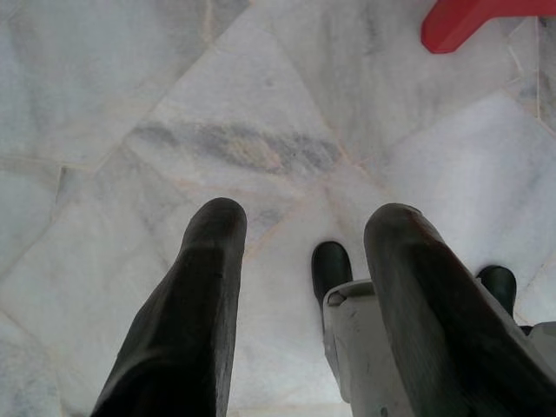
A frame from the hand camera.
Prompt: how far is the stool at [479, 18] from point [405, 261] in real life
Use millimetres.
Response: 640

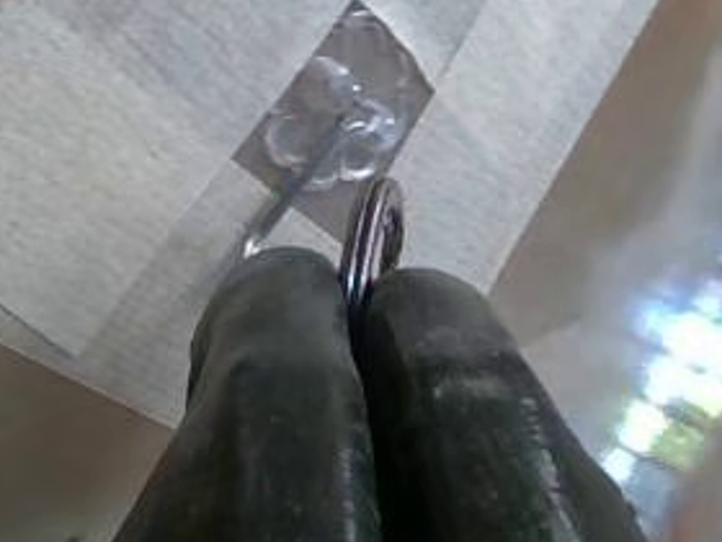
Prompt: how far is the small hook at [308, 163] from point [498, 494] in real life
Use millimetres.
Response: 72

